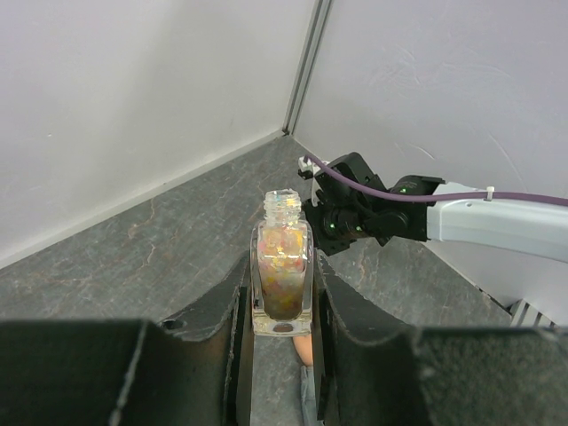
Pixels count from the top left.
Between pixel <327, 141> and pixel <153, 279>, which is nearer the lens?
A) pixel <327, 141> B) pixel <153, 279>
B) pixel <153, 279>
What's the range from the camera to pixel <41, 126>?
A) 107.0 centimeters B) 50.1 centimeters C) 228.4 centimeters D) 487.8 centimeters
B) 50.1 centimeters
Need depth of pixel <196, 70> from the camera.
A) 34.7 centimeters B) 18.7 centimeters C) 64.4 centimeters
C) 64.4 centimeters
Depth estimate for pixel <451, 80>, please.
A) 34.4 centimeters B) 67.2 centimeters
B) 67.2 centimeters
